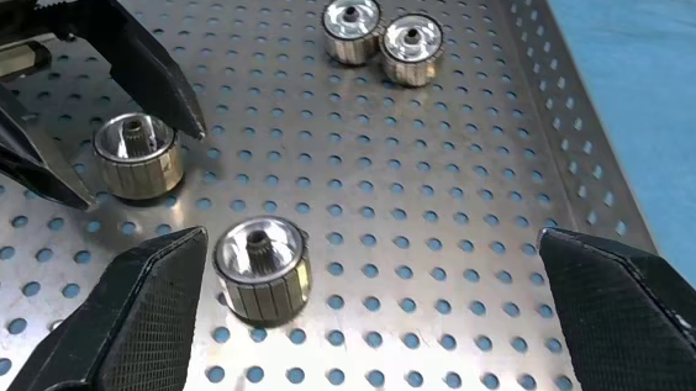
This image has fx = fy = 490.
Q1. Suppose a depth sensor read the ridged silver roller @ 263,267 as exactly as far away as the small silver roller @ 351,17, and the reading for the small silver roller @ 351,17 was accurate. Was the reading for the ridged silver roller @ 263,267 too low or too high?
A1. Too high

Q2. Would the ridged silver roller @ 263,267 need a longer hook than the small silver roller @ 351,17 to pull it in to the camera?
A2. No

